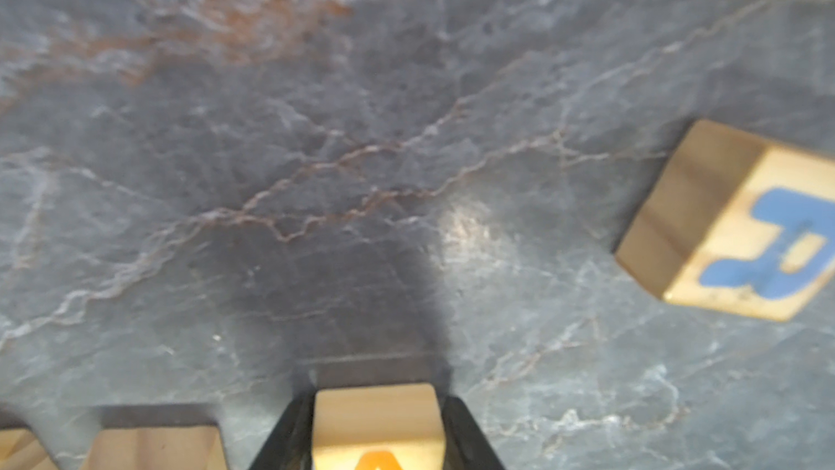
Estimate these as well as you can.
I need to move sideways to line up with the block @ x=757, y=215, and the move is 0.064m right.
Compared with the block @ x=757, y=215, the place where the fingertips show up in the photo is lower.
